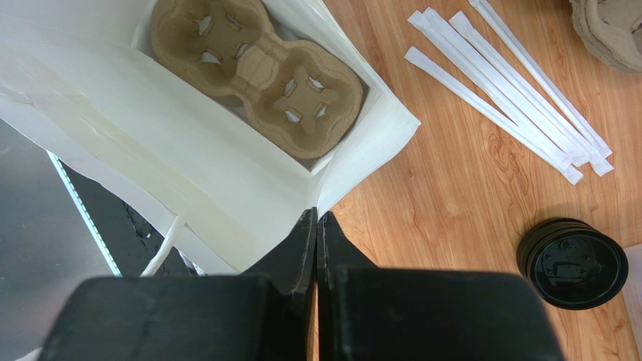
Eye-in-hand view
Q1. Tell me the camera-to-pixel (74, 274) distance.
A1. 46.4 centimeters

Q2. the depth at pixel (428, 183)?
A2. 38.2 centimeters

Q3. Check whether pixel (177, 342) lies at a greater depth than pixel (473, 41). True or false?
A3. false

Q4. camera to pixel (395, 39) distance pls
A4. 34.9 centimeters

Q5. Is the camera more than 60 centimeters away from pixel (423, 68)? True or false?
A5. false

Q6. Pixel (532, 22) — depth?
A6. 33.1 centimeters

